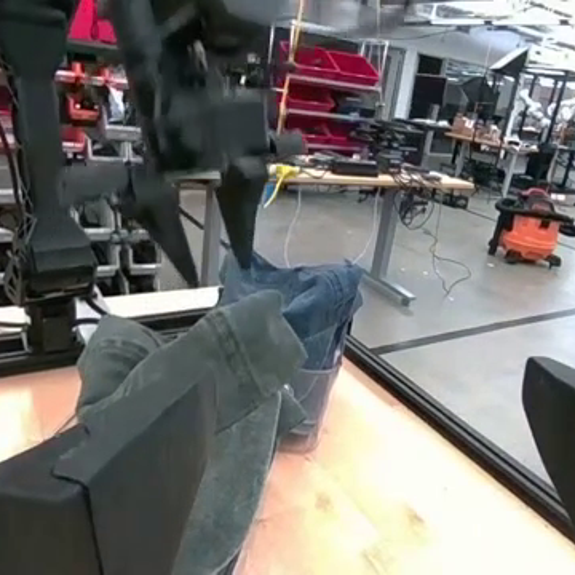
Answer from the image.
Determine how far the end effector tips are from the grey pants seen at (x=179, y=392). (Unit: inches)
Looks like 1.6 in.
